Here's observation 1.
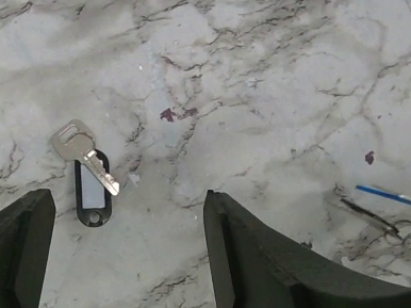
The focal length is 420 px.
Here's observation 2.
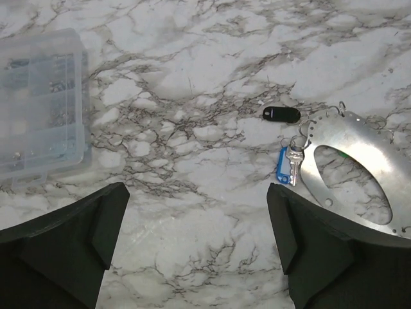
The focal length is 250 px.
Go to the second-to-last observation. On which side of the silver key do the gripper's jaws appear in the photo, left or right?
right
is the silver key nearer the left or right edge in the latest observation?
right
